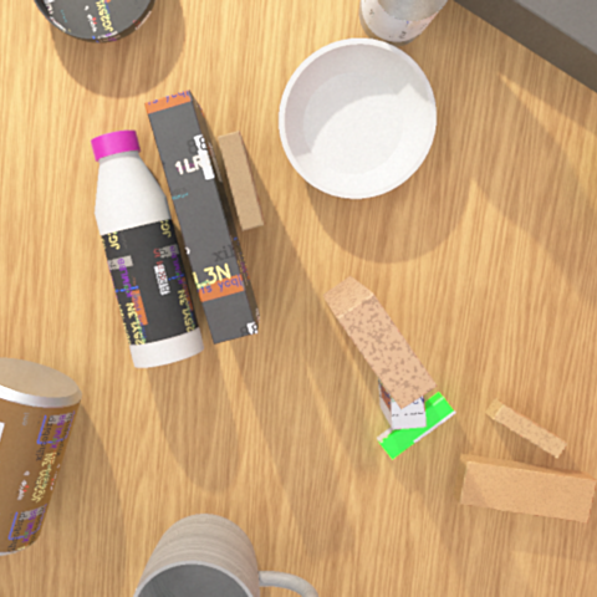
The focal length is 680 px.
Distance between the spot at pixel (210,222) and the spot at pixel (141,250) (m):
0.056
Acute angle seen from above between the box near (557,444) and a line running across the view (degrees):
32
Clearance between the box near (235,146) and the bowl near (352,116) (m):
0.023
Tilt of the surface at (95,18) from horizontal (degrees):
0
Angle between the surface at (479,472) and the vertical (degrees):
90
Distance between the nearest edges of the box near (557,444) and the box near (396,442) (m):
0.024
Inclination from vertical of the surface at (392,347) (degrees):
90
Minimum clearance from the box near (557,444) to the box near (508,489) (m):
0.011
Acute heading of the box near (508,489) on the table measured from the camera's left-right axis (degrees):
8
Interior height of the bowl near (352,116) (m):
0.020
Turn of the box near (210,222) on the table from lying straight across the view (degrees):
75
